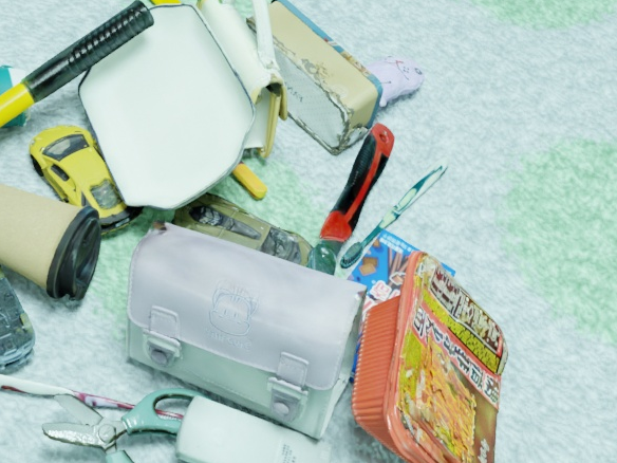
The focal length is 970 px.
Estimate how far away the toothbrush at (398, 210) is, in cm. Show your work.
Opposite edges: (440, 165), (340, 269)
Actual size across the line of sight ≈ 15.1 cm
Size in the image = sqrt((440 - 340)^2 + (269 - 165)^2) = 144 px
Distance = focal length * actual size / size in the image = 970 * 15.1 / 144 = 101.7 cm
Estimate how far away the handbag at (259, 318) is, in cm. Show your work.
Opposite edges: (127, 291), (352, 365)
Actual size across the line of sight ≈ 20.5 cm
Size in the image = sqrt((352 - 127)^2 + (365 - 291)^2) = 237 px
Distance = focal length * actual size / size in the image = 970 * 20.5 / 237 = 83.9 cm
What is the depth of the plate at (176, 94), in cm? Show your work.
Opposite edges: (122, 44), (209, 189)
Actual size across the line of sight ≈ 17.1 cm
Size in the image = sqrt((209 - 122)^2 + (189 - 44)^2) = 169 px
Distance = focal length * actual size / size in the image = 970 * 17.1 / 169 = 98.1 cm
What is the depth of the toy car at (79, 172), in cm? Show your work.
Opposite edges: (47, 128), (116, 230)
Actual size across the line of sight ≈ 12.6 cm
Size in the image = sqrt((116 - 47)^2 + (230 - 128)^2) = 123 px
Distance = focal length * actual size / size in the image = 970 * 12.6 / 123 = 99.4 cm
